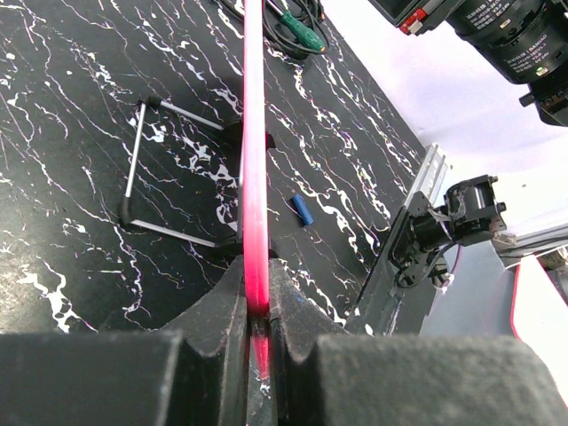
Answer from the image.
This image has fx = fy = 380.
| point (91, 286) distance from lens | 30.9 cm |
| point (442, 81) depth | 78.2 cm |
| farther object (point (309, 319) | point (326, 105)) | point (326, 105) |
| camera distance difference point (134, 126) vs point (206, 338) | 32.0 cm |
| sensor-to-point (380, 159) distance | 69.7 cm |
